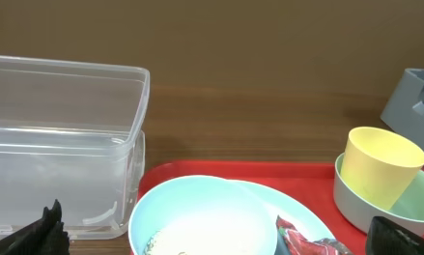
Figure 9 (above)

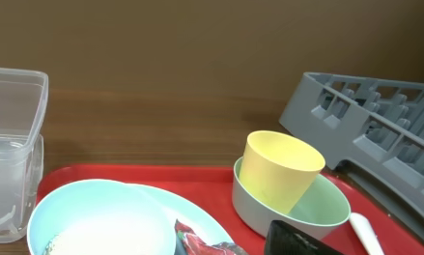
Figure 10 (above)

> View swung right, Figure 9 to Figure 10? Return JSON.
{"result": "yes"}
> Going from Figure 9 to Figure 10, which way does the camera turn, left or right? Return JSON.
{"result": "right"}
